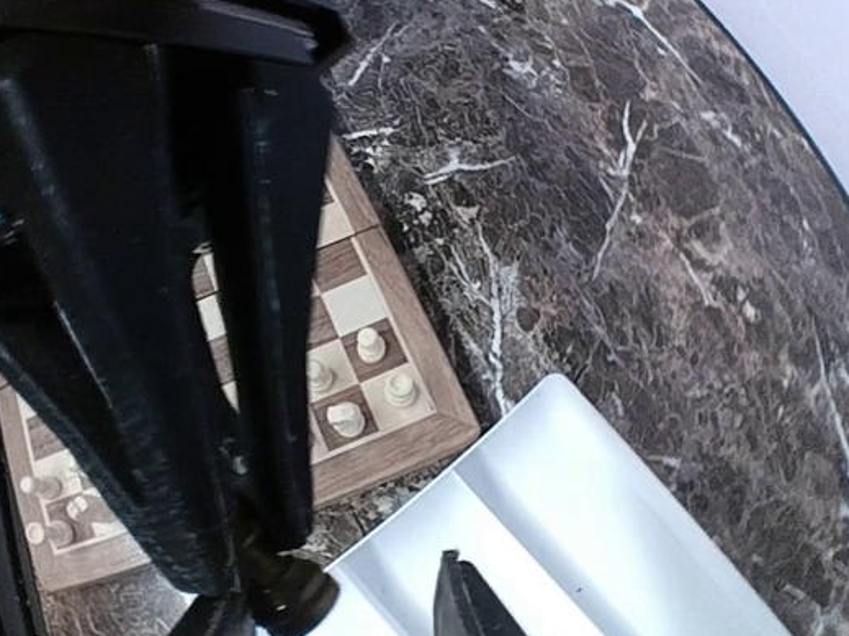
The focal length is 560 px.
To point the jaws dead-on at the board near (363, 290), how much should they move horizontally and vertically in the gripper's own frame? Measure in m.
The alignment correction needed for the board near (363, 290) in the gripper's own frame is 0.01 m to the right and 0.05 m down.
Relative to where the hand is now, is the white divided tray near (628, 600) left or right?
Right!
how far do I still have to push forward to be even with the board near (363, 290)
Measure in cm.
About 24 cm, forward only.
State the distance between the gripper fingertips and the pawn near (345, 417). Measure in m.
The gap is 0.21 m.
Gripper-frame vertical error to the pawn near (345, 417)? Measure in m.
In the end effector's frame, the vertical correction needed to align with the pawn near (345, 417) is 0.10 m down.
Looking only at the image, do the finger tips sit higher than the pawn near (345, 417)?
No.
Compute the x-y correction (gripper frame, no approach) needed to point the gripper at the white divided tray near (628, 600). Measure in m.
The gripper should go 0.17 m to the right and 0.19 m down.
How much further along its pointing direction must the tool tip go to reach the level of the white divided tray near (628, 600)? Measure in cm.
11 cm ahead.
